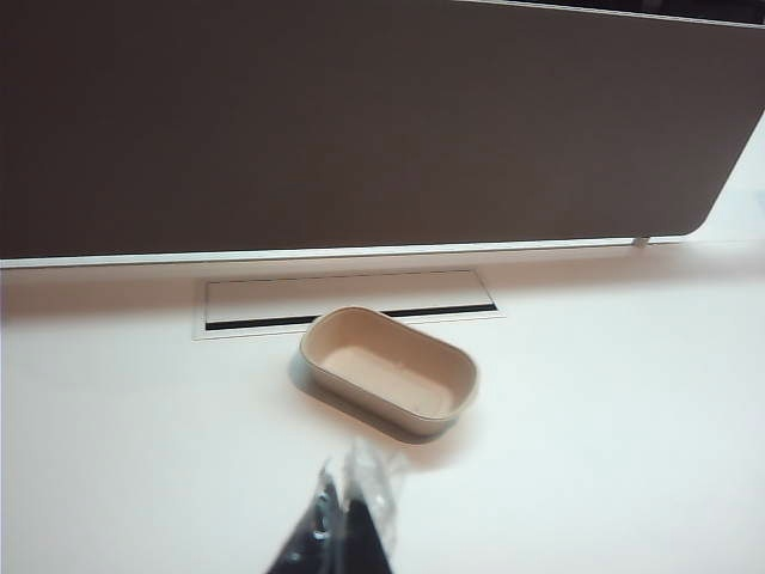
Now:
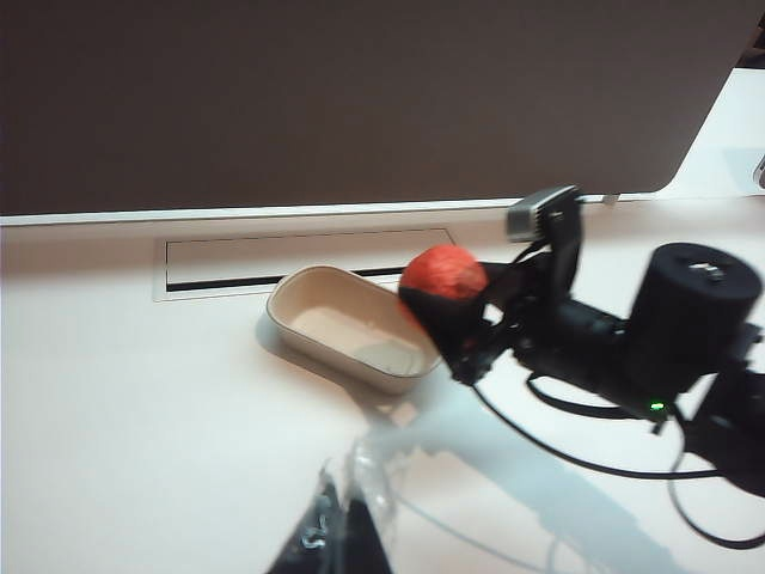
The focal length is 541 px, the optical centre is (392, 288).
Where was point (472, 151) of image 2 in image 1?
[500, 196]
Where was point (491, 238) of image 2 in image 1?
[519, 279]
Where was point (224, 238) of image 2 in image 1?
[260, 279]
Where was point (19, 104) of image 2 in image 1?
[77, 155]
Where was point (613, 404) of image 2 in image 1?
moved
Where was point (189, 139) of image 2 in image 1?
[231, 186]
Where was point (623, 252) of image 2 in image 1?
[654, 295]
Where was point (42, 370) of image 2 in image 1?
[87, 404]
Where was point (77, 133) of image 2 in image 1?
[128, 181]
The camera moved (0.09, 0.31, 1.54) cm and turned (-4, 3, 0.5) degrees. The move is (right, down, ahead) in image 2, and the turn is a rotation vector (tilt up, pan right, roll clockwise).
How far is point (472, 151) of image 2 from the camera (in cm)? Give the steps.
In image 1: (500, 196)
Lens distortion: small
Corrected for the turn = (500, 196) rotated by (4, -3, -0.5) degrees = (471, 157)
Parallax in y = 157 - 151 = 6 px, too small to triangulate
Depth ≈ 73.5 cm
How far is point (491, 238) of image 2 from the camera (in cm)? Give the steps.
In image 1: (519, 279)
Lens distortion: small
Corrected for the turn = (519, 279) rotated by (4, -3, -0.5) degrees = (490, 240)
Parallax in y = 240 - 238 = 2 px, too small to triangulate
Depth ≈ 77.9 cm
